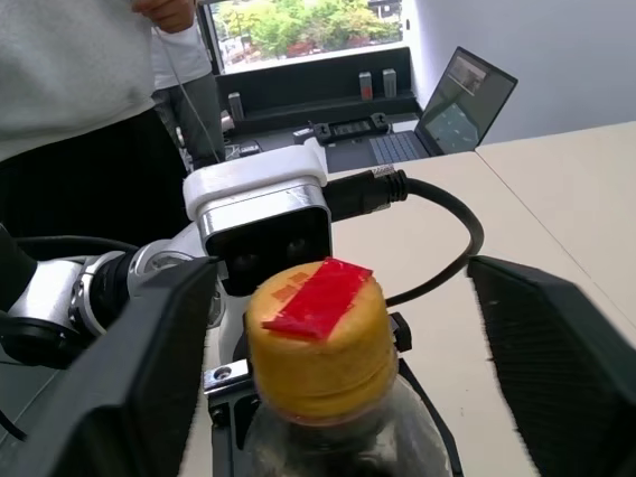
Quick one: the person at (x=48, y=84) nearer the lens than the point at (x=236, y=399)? no
